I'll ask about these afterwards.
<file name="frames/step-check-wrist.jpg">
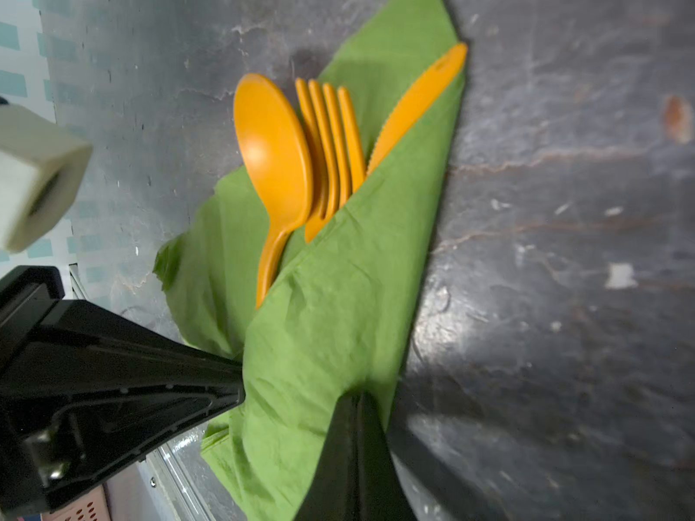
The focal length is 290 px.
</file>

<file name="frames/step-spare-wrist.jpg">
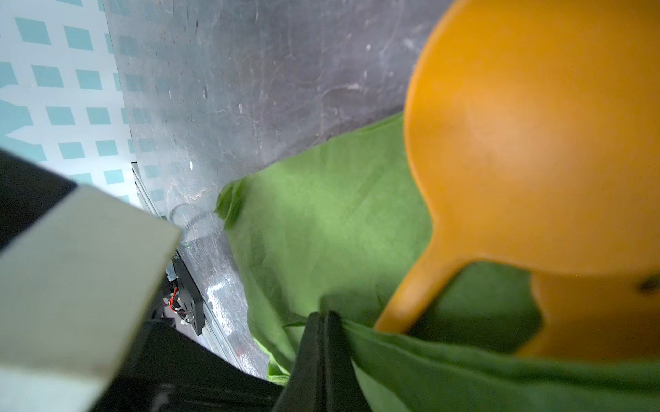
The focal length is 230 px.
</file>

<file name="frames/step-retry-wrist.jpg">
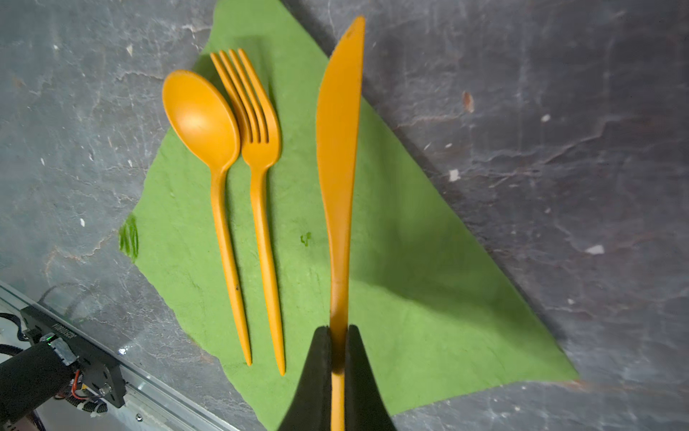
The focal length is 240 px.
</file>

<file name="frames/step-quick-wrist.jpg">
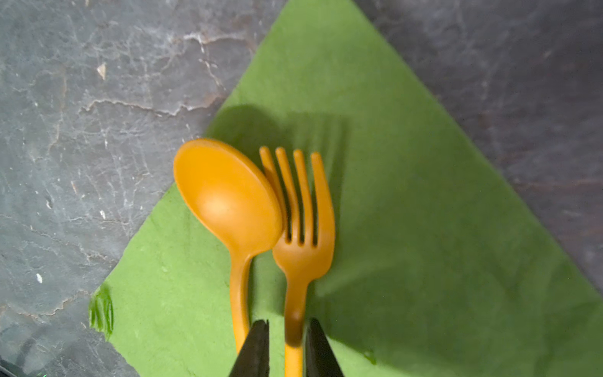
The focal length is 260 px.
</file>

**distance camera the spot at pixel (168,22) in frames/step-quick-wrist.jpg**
87 mm

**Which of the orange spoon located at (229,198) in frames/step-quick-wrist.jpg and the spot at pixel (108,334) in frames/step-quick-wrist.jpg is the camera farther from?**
The spot at pixel (108,334) in frames/step-quick-wrist.jpg

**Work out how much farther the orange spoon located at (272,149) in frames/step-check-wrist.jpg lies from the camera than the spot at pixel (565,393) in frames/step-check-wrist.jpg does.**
33 mm

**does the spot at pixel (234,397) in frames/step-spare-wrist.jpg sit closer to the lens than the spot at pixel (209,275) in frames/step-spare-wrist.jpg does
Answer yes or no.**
Yes

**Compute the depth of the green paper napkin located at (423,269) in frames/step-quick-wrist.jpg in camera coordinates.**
82 mm

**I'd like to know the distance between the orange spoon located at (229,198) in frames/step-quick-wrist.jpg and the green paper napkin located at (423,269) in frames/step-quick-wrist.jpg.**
65 mm

